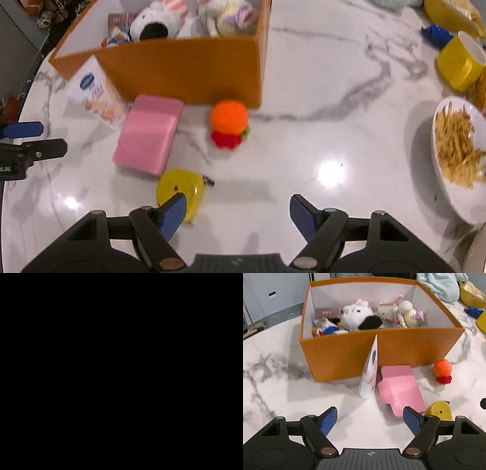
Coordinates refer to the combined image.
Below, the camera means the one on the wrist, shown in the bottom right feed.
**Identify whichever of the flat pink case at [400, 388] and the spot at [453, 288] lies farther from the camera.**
the spot at [453, 288]

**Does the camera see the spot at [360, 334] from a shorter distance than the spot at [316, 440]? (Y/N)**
N

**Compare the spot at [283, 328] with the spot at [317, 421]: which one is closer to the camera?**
the spot at [317, 421]

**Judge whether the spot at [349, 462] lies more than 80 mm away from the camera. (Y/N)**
N

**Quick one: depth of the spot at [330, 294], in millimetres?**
~302 mm

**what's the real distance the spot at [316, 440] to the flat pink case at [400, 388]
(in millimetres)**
~201 mm

